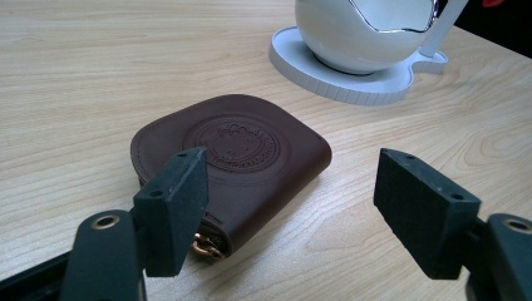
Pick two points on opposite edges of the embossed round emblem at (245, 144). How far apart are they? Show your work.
True size ~ 4.8 cm
Endpoints: (196, 144), (279, 144)
Size in pixels = 279 - 196 = 83 px
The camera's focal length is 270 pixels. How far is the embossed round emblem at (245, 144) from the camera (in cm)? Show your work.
Depth = focal length * true size / size in pixels = 270 * 4.8 / 83 = 15.6 cm
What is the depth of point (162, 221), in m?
0.067
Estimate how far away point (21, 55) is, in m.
0.234
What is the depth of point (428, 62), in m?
0.355
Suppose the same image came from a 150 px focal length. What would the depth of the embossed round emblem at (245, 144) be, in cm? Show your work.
Depth = focal length * true size / size in pixels = 150 * 4.8 / 83 = 8.7 cm
